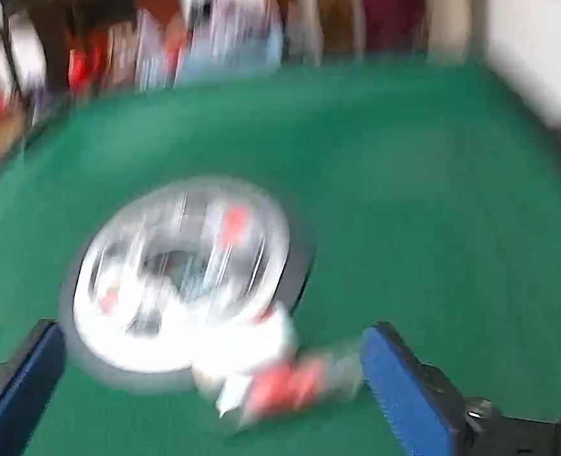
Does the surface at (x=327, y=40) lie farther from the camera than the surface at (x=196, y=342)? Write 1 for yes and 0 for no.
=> 1
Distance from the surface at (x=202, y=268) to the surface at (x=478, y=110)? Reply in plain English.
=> I get 0.40 m.
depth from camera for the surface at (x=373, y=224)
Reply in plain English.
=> Looks like 0.34 m.
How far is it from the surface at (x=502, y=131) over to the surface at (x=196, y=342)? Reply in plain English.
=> It comes to 0.41 m.
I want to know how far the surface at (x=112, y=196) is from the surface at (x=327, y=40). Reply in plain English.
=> Approximately 1.03 m.
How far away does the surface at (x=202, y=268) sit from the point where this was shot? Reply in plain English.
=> I'd say 0.33 m.
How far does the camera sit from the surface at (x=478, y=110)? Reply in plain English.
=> 0.45 m or so.
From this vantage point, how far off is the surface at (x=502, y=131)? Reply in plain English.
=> The surface at (x=502, y=131) sits about 0.41 m away.
